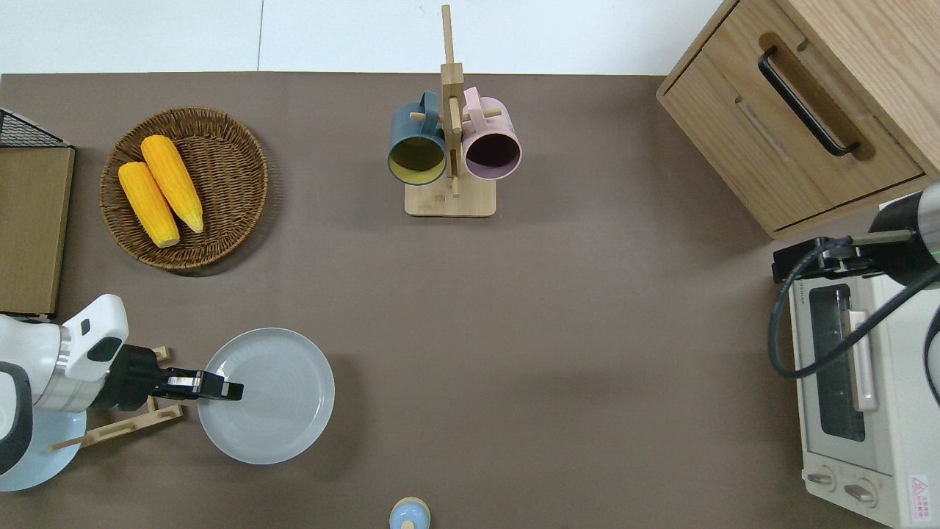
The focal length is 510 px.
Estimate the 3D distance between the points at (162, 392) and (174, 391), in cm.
1.4
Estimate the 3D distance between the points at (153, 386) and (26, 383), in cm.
12.4
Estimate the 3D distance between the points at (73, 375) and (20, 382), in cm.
5.3
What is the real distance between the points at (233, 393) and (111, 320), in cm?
20.2
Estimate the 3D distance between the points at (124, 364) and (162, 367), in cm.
7.7
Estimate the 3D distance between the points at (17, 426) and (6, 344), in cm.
8.6
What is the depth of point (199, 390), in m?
0.600
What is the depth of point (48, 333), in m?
0.511
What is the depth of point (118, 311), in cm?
53.7
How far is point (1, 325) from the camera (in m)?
0.482
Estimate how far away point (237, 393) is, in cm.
68.6
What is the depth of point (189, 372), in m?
0.635
